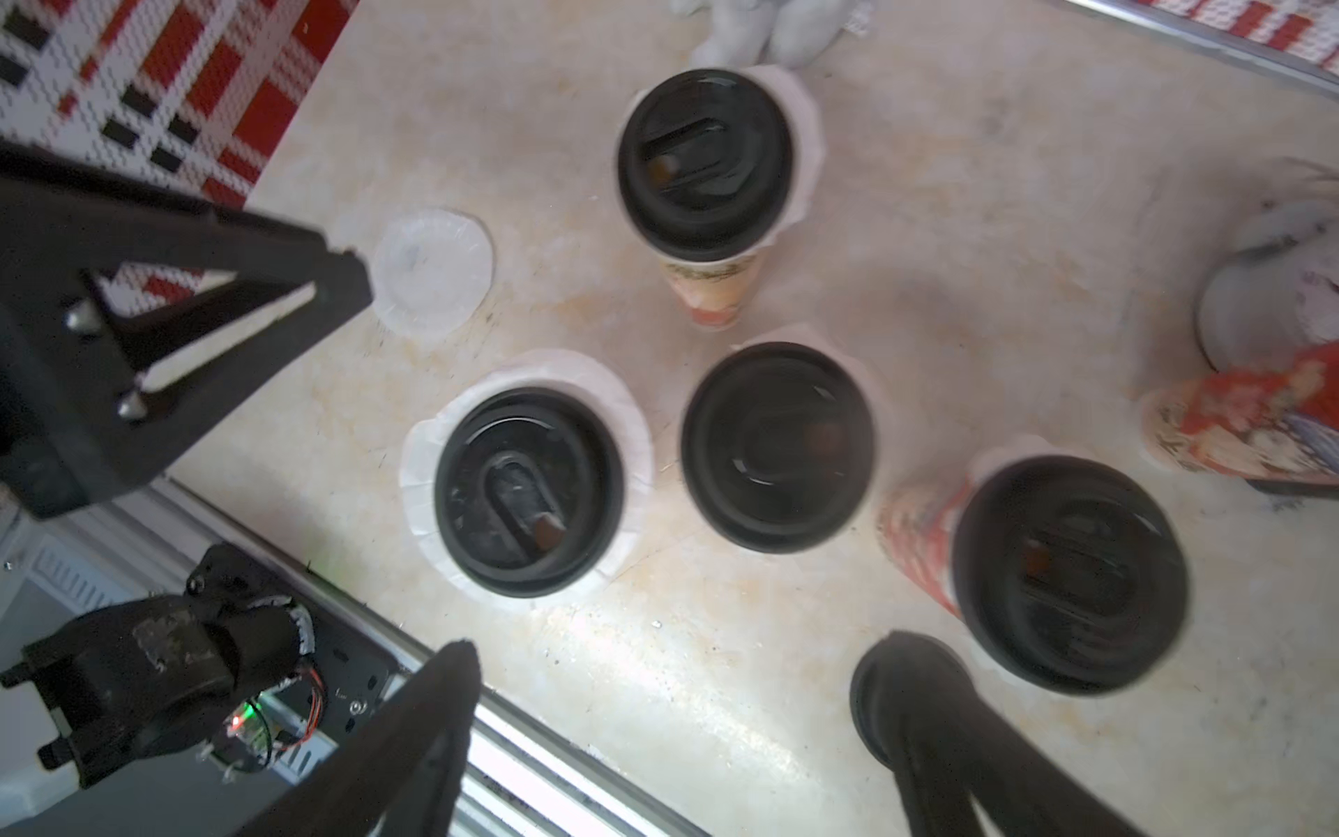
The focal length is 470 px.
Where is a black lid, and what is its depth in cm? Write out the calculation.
Position in the image: (704, 146)
Edges: (617, 165), (791, 165)
Size in the image = 791 - 617 = 174 px
Actual size ≈ 8.3 cm
Distance from the camera = focal length · actual size / size in the image = 470 · 8.3 / 174 = 22.4 cm
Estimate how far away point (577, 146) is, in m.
0.434
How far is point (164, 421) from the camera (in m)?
0.118
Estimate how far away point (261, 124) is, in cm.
49.3
